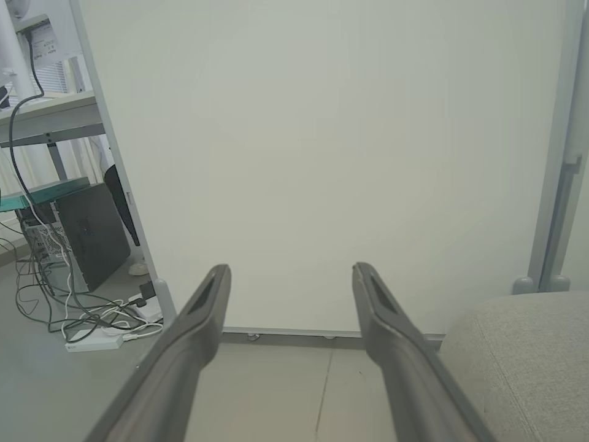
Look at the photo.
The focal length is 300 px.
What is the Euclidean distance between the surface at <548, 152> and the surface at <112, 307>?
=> 55.2 in
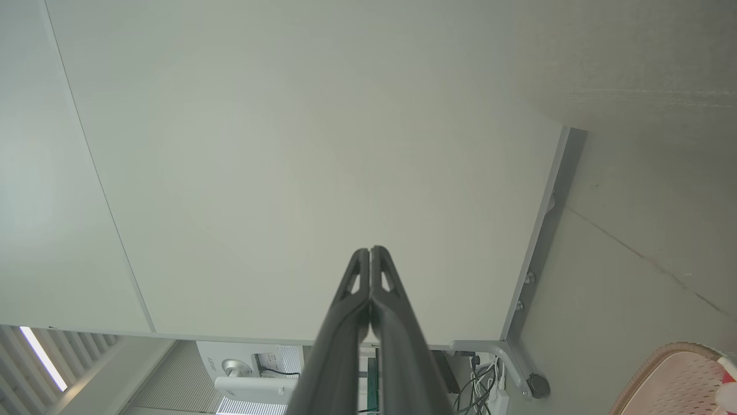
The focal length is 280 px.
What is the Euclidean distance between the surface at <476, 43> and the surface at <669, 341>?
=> 24.8 in
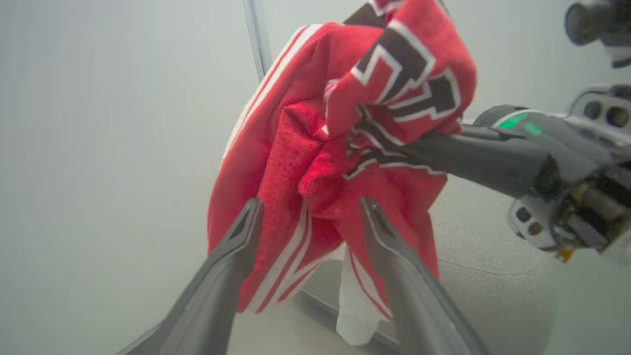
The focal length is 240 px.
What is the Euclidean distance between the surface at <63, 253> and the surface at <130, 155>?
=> 9.0 in
